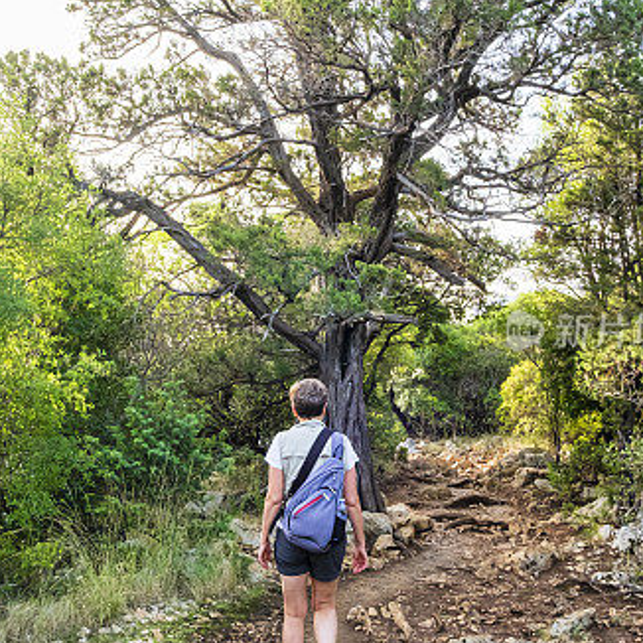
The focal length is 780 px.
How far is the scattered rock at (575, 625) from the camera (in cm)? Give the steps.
Edges: (549, 633), (595, 615)
Physical span ≈ 38.3 cm
Span in the image = √((595 - 549)² + (633 - 615)²) = 49 px
Distance from the camera = focal length · physical span / span in the image = 780 · 38.3 / 49 = 609.7 cm
